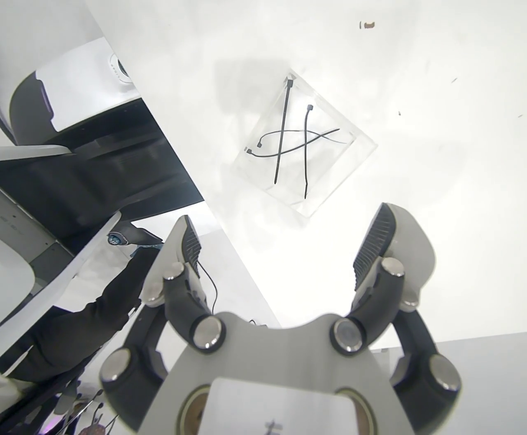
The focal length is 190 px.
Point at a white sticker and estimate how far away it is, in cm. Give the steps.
Location: (239, 407)
Edges: (206, 406), (354, 406)
Apparent span = 354 - 206 = 148 px
Real span ≈ 3.5 cm
Depth = focal length · real span / apparent span = 190 · 3.5 / 148 = 4.5 cm
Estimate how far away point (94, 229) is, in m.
0.49
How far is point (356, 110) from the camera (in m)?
0.18
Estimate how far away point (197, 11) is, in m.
0.15
